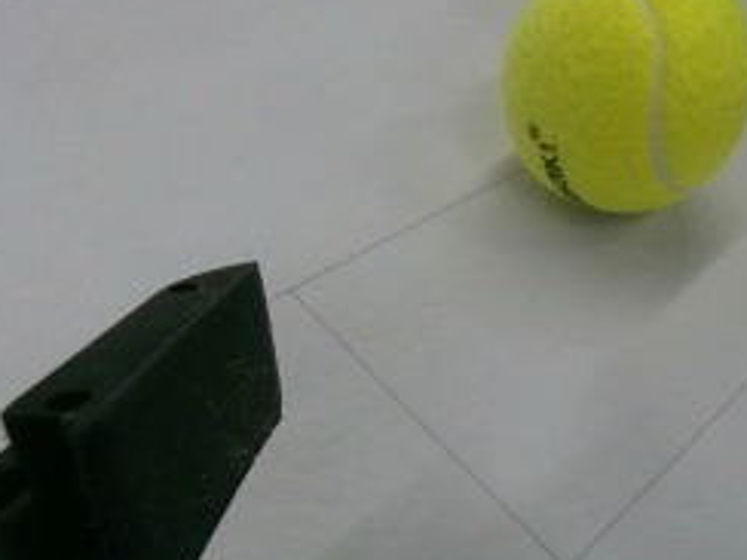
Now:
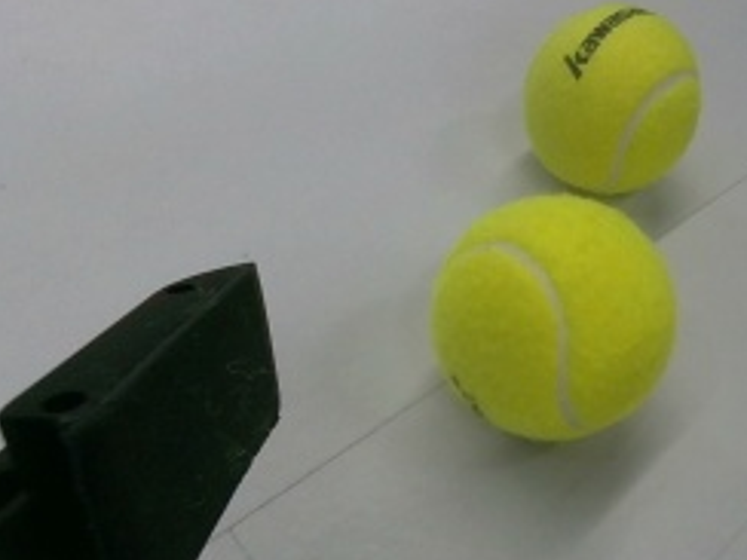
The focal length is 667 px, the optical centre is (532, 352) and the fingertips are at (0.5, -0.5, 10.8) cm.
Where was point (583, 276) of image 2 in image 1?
out of view
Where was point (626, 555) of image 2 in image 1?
[707, 325]
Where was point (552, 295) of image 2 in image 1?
[646, 10]
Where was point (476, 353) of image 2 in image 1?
[563, 82]
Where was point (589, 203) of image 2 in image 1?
out of view
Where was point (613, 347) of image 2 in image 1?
[708, 69]
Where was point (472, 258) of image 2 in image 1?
out of view
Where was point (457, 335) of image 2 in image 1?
[542, 68]
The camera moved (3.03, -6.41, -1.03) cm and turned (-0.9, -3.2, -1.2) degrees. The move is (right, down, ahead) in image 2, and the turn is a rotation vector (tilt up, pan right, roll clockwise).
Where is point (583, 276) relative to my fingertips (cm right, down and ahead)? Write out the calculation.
Same point in image 1: out of view, so can't triangulate
Estimated depth: about 15.4 cm
Right of the camera = (x - centre x) * depth / focal length = (583 - 532) * 15.4 / 667 = 1.2 cm
Down from the camera = (y - centre y) * depth / focal length = (276 - 352) * 15.4 / 667 = -1.8 cm
Offset = (right, down, depth) - fingertips = (1.2, -1.8, 15.4) - (0.5, -0.5, 10.8) = (0.7, -1.3, 4.6) cm
Between the fingers? no
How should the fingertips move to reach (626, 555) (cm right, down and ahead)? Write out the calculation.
Same point in image 1: (707, 325)
Lens distortion: small
Without the rotation = (707, 325) rotated by (0.9, 3.2, 1.2) degrees = (748, 318)
Disparity in y = 318 - 555 = -237 px
Pixels from centre = 318 - 352 = -34 px
Depth = (focal length * move down - pixels from centre * move ahead) / disparity = (667 * (-6.41) - (-34) * (-1.03)) / (-237) = (-4275.47 - 35.02) / (-237) = -4310.49 / (-237) = 18.2 cm
Right of the camera = (x - centre x) * depth / focal length = (626 - 532) * 18.2 / 667 = 2.6 cm
Down from the camera = (y - centre y) * depth / focal length = (555 - 352) * 18.2 / 667 = 5.5 cm
Offset = (right, down, depth) - fingertips = (2.6, 5.5, 18.2) - (0.5, -0.5, 10.8) = (2.1, 6.0, 7.4) cm
Between the fingers? no
